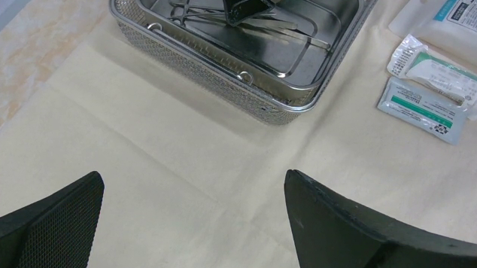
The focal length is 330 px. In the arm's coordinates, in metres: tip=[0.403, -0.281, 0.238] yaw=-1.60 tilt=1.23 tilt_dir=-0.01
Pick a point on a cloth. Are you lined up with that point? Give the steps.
Cloth: at (193, 254)
Where the gripper would land if lowered straight down: (203, 224)
Error right in the picture: about -0.011 m
Error up in the picture: about -0.030 m
Picture right, in the arm's axes = (cos(yaw), sin(yaw)) = (cos(-1.60), sin(-1.60)) = (-0.029, -1.000)
Picture up, in the arm's axes = (-sin(yaw), cos(yaw)) = (1.000, -0.029)
Move = error right * picture right + error up * picture up = -0.011 * (-0.029, -1.000) + (-0.030) * (1.000, -0.029) = (-0.030, 0.012) m
New position = tip + move = (0.403, -0.281) + (-0.030, 0.012) = (0.373, -0.269) m
Length of the move = sqrt((-0.030)^2 + 0.012^2) = 0.032 m
Lined up (within 0.02 m)? 0.032 >= 0.02, so no
